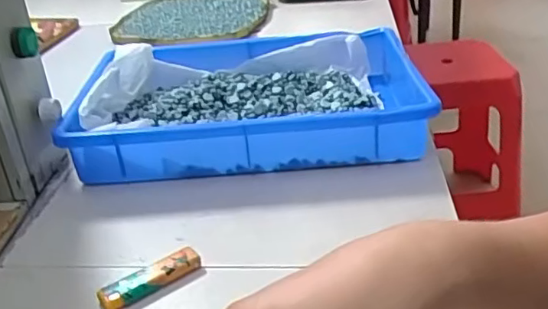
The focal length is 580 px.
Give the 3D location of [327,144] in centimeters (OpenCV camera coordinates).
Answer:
(5.1, -0.9, 54.8)

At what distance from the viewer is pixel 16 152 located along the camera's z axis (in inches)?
21.15

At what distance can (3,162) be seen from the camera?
1.724 feet

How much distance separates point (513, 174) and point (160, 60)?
1189 millimetres

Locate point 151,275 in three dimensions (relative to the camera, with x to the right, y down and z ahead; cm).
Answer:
(-9.3, 9.2, 43.6)

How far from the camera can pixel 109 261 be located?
472mm

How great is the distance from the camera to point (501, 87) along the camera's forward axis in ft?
4.903

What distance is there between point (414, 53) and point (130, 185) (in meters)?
1.225

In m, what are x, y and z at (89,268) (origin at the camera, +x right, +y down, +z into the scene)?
(-0.148, 0.092, 0.463)

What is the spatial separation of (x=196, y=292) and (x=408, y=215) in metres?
0.199

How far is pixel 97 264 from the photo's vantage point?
47.0 cm

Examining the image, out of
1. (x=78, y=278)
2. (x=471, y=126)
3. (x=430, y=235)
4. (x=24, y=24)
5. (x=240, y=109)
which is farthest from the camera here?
(x=471, y=126)

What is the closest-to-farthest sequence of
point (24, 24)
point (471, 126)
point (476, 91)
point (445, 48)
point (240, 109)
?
point (24, 24)
point (240, 109)
point (476, 91)
point (445, 48)
point (471, 126)

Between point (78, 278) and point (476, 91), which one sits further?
point (476, 91)

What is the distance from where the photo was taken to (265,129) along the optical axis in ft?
1.744

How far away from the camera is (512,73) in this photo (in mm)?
1476

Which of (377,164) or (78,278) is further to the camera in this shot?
(377,164)

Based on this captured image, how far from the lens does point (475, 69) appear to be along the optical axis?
58.90 inches

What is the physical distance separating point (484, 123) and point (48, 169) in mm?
1526

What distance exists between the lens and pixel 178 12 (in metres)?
1.106

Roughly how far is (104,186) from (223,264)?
7.17 inches

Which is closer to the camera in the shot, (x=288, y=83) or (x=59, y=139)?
(x=59, y=139)

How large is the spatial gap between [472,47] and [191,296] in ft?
4.764
